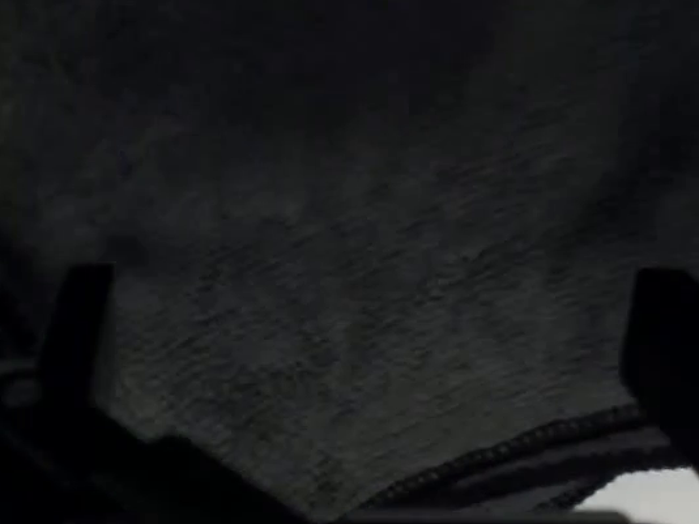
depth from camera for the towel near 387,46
About 17.0 cm

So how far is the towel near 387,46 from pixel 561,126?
About 3.8 cm

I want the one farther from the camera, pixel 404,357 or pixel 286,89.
Pixel 404,357

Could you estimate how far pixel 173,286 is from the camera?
About 17.6 cm

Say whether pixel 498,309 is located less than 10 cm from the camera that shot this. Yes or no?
No

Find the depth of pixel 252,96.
About 16.4 cm

